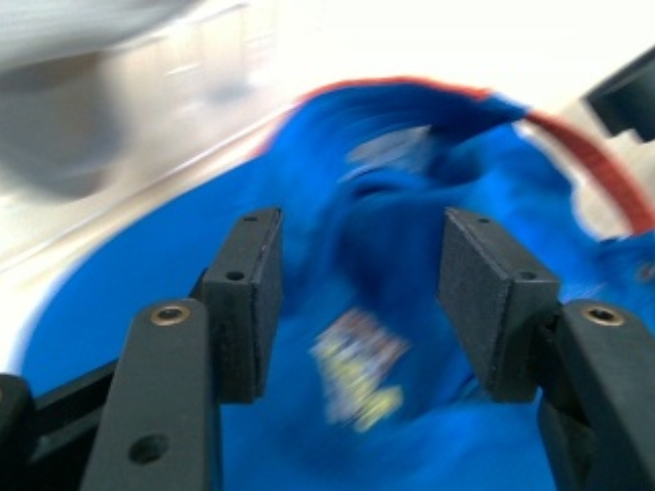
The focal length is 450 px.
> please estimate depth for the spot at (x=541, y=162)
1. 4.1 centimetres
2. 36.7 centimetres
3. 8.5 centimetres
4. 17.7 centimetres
4
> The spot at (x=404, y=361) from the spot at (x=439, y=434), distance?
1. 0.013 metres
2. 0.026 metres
2
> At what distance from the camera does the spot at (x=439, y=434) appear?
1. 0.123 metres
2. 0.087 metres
1
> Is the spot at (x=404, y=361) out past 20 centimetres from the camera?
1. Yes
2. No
2
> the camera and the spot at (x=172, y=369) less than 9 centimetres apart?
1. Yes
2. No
1
